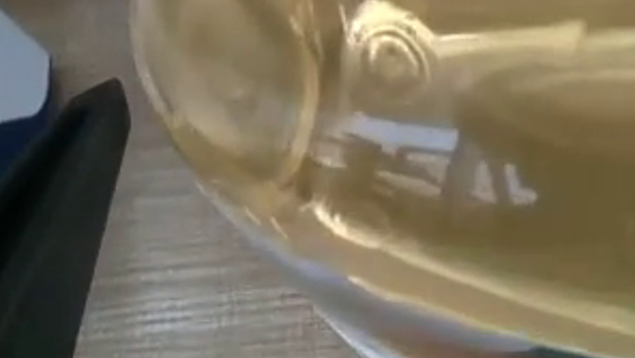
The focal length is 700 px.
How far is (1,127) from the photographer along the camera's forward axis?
0.175m

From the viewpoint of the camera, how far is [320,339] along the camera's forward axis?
0.177 m

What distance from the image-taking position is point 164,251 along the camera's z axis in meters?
0.195

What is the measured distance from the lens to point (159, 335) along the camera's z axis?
186mm
